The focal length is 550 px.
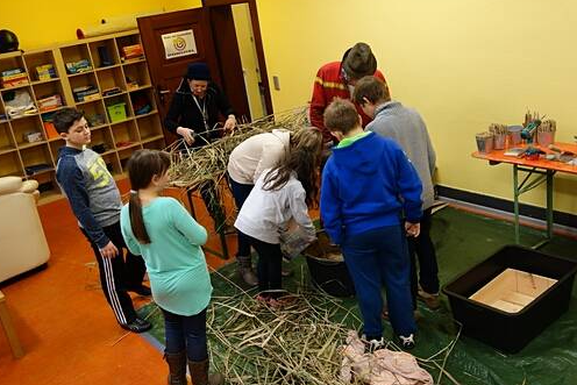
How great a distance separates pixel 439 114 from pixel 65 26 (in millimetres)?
4899

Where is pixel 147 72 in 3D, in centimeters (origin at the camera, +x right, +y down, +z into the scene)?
(-191, -162, 748)

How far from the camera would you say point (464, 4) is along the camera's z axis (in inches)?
164

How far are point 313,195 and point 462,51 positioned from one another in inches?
78.2

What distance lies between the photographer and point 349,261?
2747mm

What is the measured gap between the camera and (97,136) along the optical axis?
741cm

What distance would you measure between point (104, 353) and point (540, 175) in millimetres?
3302

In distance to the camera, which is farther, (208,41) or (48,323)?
(208,41)

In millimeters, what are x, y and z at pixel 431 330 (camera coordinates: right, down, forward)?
(808, 785, 3099)

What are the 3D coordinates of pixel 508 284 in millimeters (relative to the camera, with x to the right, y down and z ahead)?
(1326, 553, 3279)

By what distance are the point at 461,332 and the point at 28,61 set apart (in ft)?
20.0

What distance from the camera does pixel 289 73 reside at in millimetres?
6308

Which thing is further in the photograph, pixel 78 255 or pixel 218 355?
pixel 78 255

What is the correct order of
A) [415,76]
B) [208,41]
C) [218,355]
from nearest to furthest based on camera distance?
[218,355] → [415,76] → [208,41]

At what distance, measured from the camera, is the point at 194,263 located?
2592 mm

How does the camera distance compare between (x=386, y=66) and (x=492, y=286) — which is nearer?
(x=492, y=286)

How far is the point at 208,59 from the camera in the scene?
701cm

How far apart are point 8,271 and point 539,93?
438cm

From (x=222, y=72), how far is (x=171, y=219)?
16.6 feet

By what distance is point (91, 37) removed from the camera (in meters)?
6.86

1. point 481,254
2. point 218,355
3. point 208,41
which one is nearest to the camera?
point 218,355

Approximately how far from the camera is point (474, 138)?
4489 mm

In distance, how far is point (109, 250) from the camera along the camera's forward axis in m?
3.31
